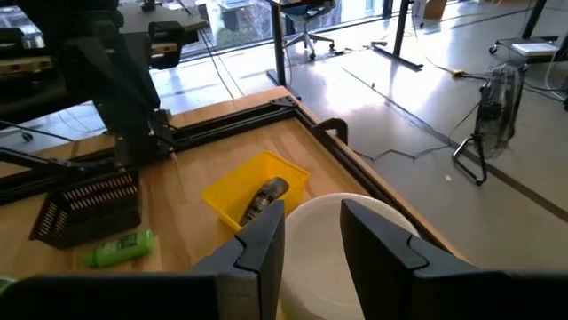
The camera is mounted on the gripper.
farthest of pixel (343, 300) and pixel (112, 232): Pixel (112, 232).
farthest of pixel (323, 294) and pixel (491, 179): Pixel (491, 179).
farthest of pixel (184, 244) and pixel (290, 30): Pixel (290, 30).
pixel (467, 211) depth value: 155.1 cm.
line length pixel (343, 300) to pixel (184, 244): 36.2 cm.
